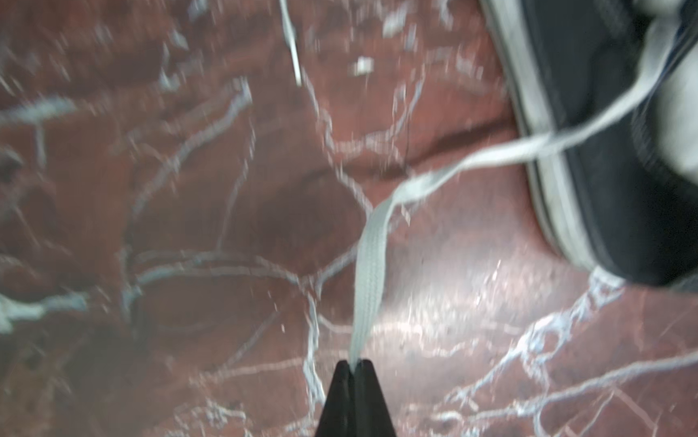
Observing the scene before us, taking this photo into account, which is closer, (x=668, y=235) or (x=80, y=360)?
(x=668, y=235)

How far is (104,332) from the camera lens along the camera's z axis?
16.1cm

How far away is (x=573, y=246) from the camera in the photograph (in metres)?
0.13

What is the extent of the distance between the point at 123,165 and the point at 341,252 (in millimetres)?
131

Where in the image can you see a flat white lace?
[371,265]

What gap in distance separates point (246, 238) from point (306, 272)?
0.126ft

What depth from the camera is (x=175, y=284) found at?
0.16m

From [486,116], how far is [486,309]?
0.10 metres

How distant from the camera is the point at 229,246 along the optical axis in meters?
0.16

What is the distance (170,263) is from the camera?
0.16m

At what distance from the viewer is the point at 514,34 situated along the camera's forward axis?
12.9 centimetres

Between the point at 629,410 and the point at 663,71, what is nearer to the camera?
the point at 663,71

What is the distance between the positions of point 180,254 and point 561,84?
21.0cm

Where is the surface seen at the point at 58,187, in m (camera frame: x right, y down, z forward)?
(-0.165, -0.016, 0.156)

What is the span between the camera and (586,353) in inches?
6.07

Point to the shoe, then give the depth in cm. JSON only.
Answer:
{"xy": [603, 192], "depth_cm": 12.0}

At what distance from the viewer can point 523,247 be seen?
0.15 m

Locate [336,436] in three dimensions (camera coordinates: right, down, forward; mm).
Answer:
(-3, 47, 63)
